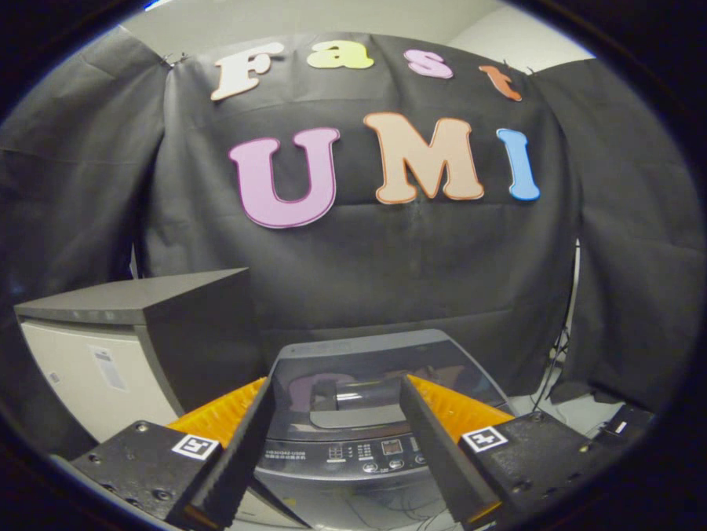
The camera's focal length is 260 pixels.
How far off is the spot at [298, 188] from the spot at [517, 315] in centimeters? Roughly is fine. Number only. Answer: 79
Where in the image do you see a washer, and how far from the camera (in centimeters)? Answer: [372, 424], 26 centimetres
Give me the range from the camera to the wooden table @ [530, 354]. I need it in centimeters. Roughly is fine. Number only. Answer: Wooden table not visible.
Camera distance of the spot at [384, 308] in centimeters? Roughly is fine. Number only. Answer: 67
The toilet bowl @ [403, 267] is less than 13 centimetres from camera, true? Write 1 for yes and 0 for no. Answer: Not visible.
